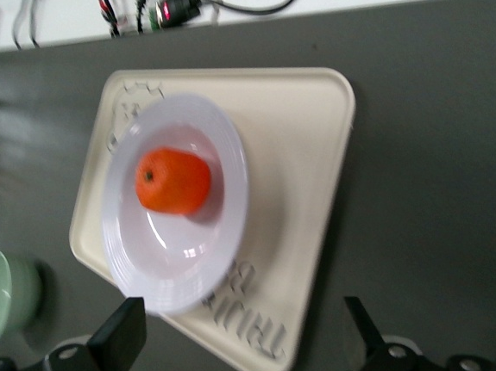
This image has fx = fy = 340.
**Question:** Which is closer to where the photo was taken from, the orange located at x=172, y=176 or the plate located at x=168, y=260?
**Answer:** The orange.

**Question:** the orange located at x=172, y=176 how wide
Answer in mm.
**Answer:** 73 mm.

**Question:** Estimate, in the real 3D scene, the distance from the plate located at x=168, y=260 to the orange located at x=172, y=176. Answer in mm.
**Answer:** 111 mm.

